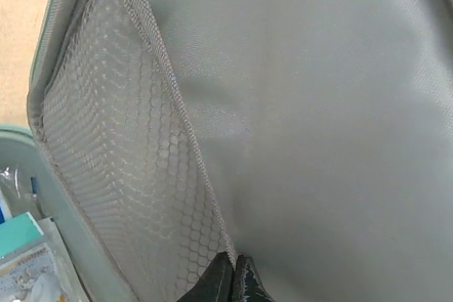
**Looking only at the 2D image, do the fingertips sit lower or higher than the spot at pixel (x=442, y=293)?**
Higher.

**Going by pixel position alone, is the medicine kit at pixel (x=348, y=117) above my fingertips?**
Yes.

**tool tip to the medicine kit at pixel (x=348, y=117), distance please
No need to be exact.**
About 7 centimetres.

